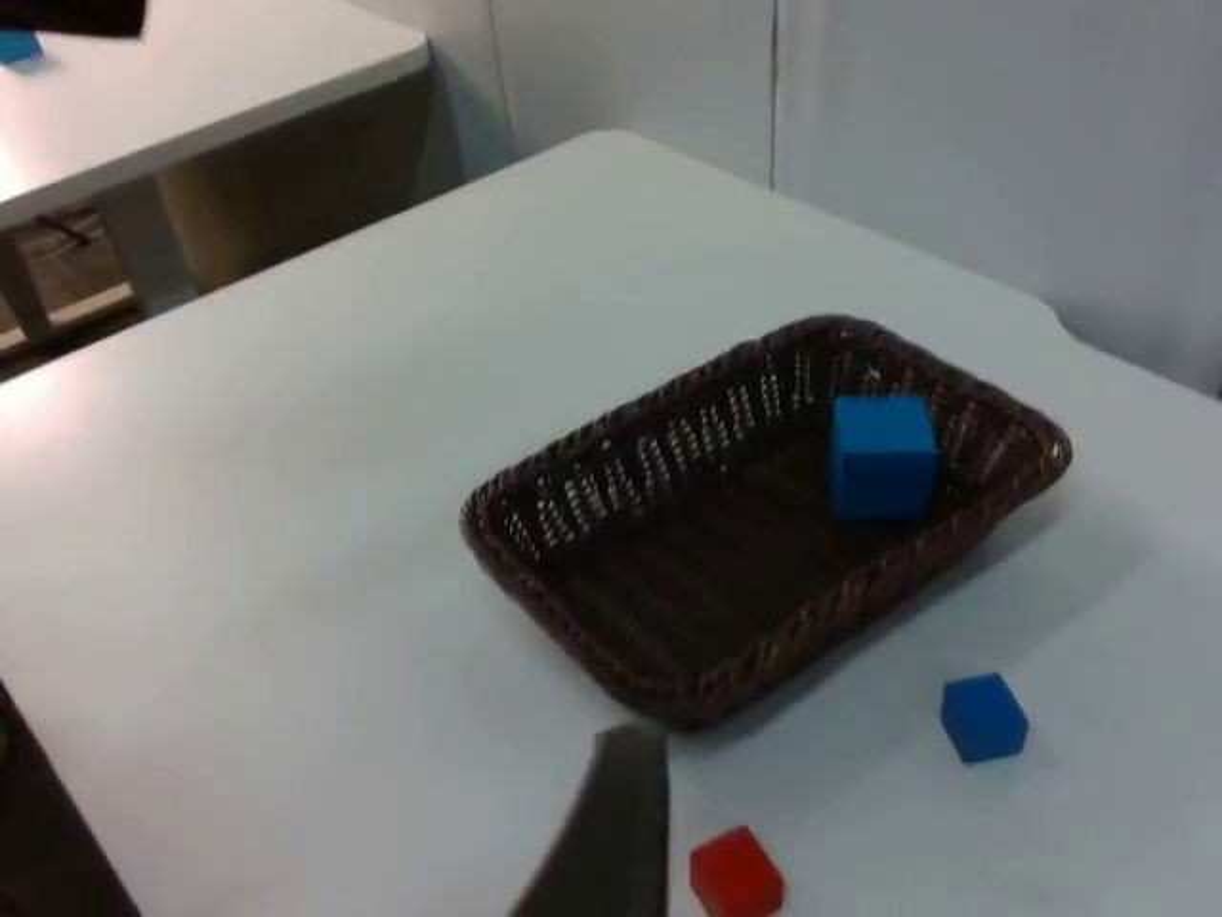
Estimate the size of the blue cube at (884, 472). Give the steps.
True size ≈ 6.7 cm
Opposite edges: (884, 398), (884, 518)
Apparent size = 518 - 398 = 120 px
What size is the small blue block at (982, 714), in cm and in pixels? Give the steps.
True size ≈ 3.8 cm
Opposite edges: (973, 677), (994, 758)
Apparent size = sqrt((994 - 973)^2 + (758 - 677)^2) = 84 px
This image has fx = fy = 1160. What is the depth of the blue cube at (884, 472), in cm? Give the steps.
Distance from the camera = focal length * true size / apparent size = 1160 * 6.7 / 120 = 64.8 cm
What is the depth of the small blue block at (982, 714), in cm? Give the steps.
Distance from the camera = focal length * true size / apparent size = 1160 * 3.8 / 84 = 52.5 cm
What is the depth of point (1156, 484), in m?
0.686
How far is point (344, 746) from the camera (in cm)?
58.4
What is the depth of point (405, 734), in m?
0.586
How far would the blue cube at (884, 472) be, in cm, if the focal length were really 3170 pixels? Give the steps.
Distance from the camera = focal length * true size / apparent size = 3170 * 6.7 / 120 = 177.0 cm
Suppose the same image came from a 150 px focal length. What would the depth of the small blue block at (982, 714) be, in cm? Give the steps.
Distance from the camera = focal length * true size / apparent size = 150 * 3.8 / 84 = 6.8 cm
